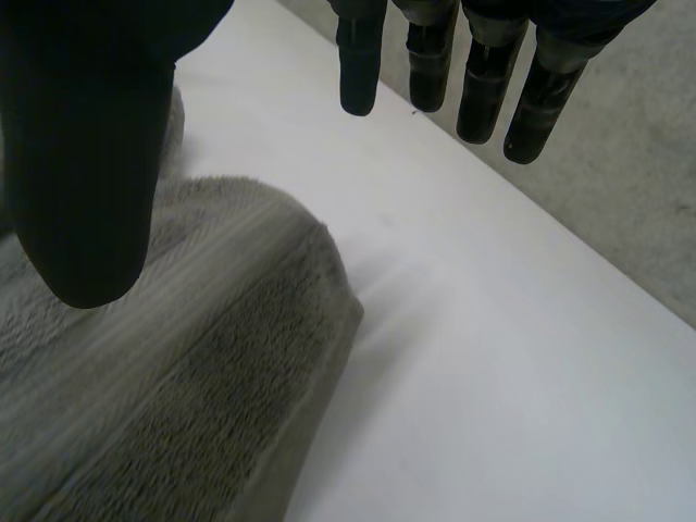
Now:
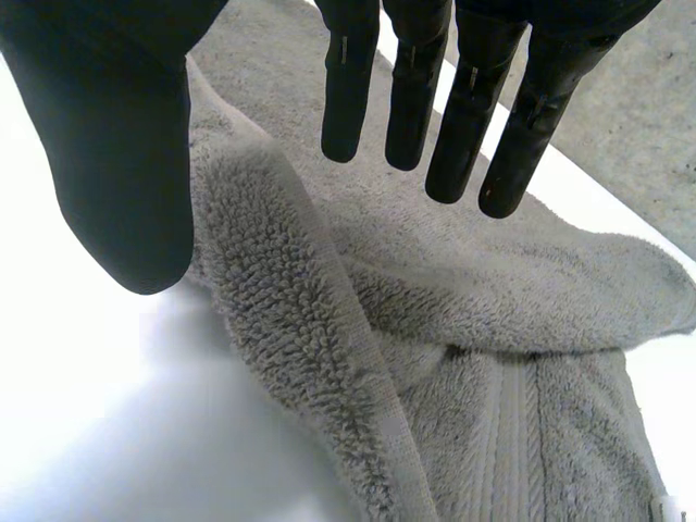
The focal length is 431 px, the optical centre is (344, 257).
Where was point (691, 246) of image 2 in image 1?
[540, 197]
